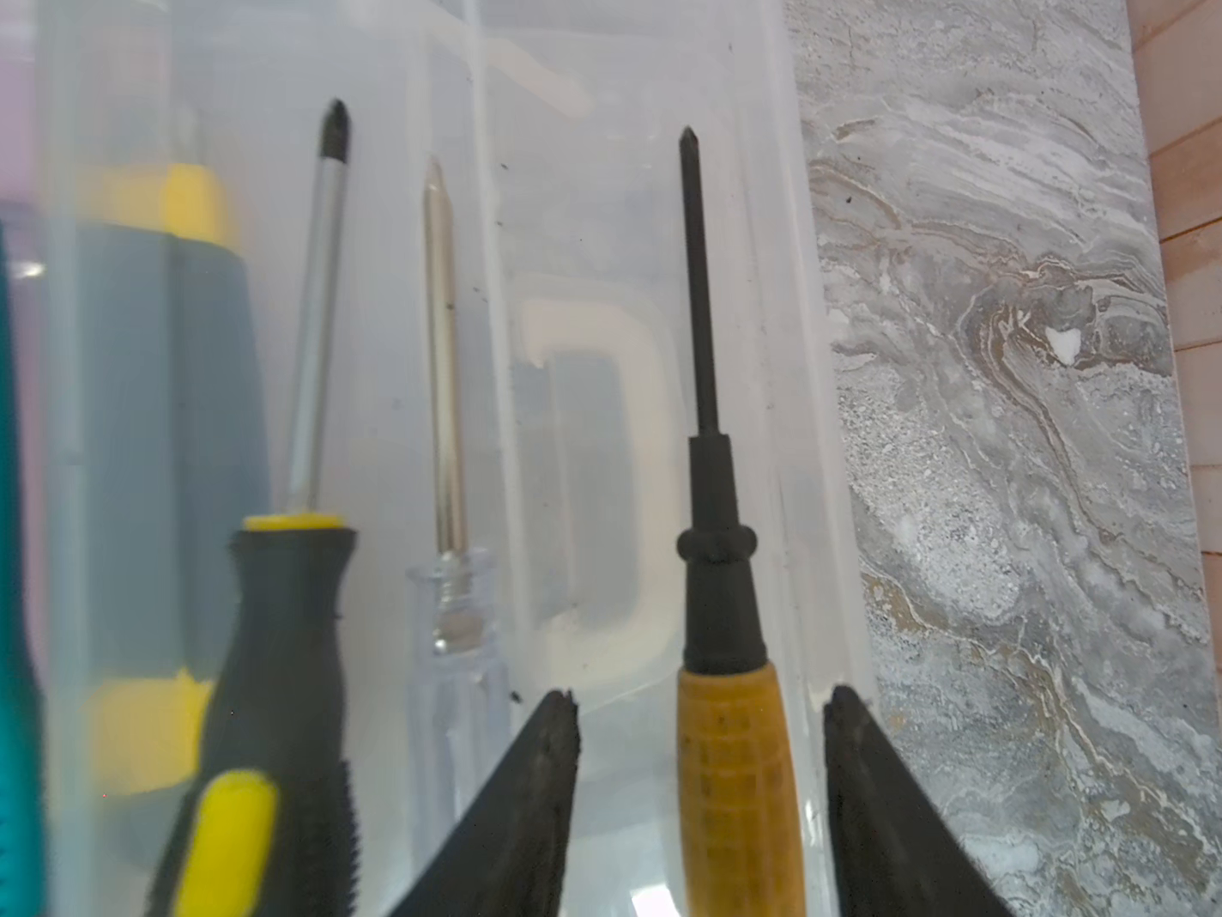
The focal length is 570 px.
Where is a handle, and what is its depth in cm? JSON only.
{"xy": [748, 830], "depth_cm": 8.3}
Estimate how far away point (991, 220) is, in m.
0.288
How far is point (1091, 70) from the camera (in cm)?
31.5
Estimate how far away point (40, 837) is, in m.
0.111
